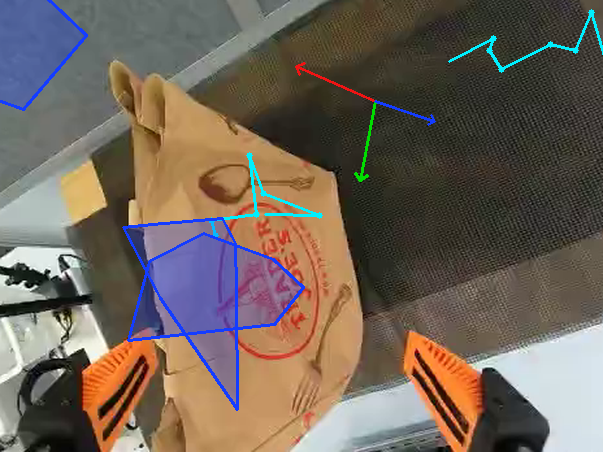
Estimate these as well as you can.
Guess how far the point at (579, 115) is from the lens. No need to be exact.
481mm.

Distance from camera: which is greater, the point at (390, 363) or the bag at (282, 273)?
The point at (390, 363).

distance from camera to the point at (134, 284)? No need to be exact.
594mm.

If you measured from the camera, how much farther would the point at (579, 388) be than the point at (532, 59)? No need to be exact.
474mm.

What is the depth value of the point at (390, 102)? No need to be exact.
539mm.

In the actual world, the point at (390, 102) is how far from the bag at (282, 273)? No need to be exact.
339mm.

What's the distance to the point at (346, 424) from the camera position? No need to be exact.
1096mm.

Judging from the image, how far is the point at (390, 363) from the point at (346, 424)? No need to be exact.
800mm.

